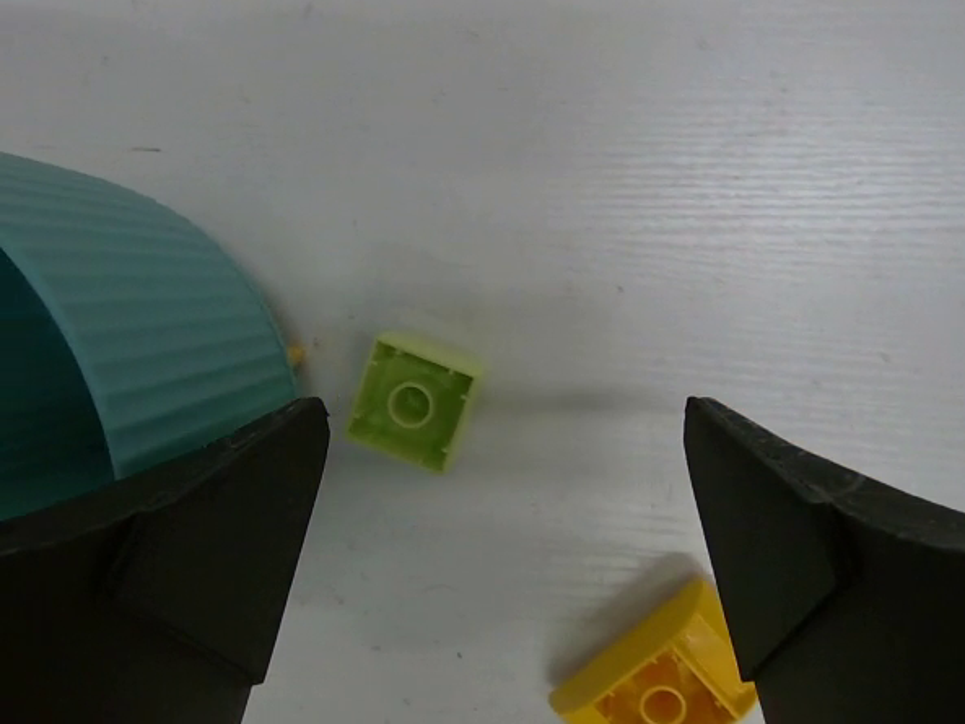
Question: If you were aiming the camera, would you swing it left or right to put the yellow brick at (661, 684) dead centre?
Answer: right

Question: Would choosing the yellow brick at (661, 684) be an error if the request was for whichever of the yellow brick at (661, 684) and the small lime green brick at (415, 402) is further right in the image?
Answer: no

